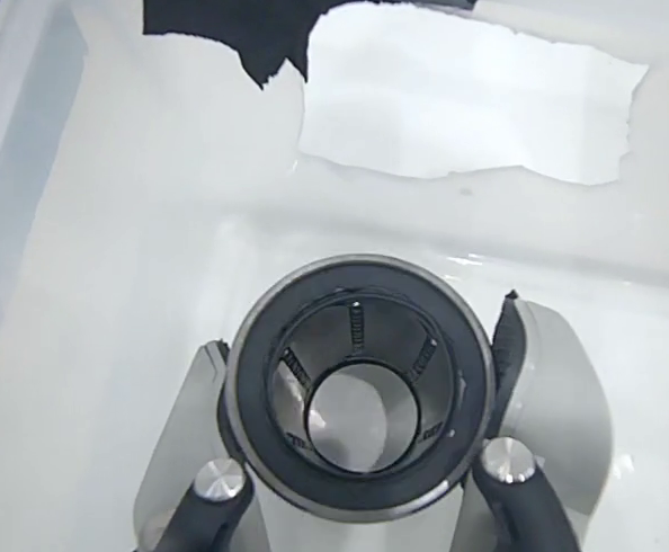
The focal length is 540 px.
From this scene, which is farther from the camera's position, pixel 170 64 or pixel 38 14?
pixel 170 64

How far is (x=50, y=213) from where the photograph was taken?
11.0cm

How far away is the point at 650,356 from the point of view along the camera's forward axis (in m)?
0.166

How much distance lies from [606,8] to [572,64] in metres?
0.012

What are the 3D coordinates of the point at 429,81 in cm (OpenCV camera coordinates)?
(2.0, -4.1, 11.8)

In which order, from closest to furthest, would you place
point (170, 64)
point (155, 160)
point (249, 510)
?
point (249, 510) → point (170, 64) → point (155, 160)

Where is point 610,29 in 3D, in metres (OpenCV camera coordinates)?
(0.048, -0.043, 0.094)

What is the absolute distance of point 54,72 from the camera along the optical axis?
104 millimetres

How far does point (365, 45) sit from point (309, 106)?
25mm

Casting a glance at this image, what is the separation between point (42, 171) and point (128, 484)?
9.9 cm

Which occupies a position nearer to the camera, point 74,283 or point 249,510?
point 249,510

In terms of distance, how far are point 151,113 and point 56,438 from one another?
0.081m

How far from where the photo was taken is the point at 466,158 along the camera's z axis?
0.138 metres

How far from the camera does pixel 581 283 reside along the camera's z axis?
17.5 centimetres

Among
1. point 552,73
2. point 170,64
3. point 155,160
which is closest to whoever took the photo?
point 552,73

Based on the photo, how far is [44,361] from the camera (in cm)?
11.6

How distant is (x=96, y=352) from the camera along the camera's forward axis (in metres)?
0.143

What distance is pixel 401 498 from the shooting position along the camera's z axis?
0.097m

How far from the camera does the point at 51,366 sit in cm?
12.0

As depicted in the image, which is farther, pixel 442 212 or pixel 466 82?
pixel 442 212

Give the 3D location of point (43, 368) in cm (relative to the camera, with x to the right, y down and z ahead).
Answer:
(-6.1, 2.0, 11.6)

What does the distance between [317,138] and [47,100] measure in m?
0.063
